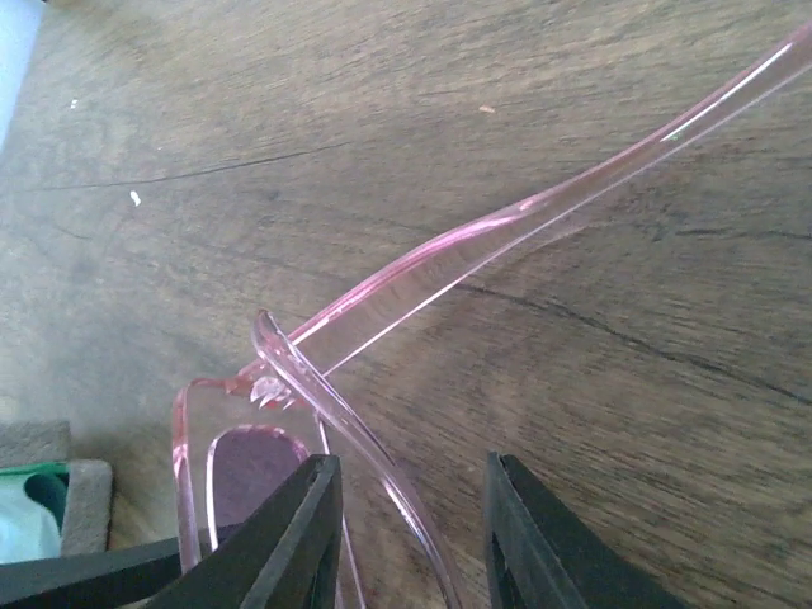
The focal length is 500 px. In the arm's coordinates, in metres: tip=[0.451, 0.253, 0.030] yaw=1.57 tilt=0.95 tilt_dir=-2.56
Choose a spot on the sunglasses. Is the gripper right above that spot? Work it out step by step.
Sunglasses: pixel (368, 457)
Going straight down, the gripper lands at: (453, 481)
Offset right in the picture: about -0.024 m
Offset up in the picture: about 0.005 m
Picture right, in the arm's axes = (cos(yaw), sin(yaw)) = (cos(1.57), sin(1.57)) = (0.001, 1.000)
Picture up, in the arm's axes = (-sin(yaw), cos(yaw)) = (-1.000, 0.001)
Move = offset right * picture right + offset up * picture up = -0.024 * (0.001, 1.000) + 0.005 * (-1.000, 0.001) = (-0.005, -0.024) m
New position = tip + move = (0.451, 0.253) + (-0.005, -0.024) = (0.446, 0.229) m
Length of the move = sqrt((-0.005)^2 + (-0.024)^2) = 0.025 m
Lined up (within 0.02 m)? 0.025 >= 0.02, so no
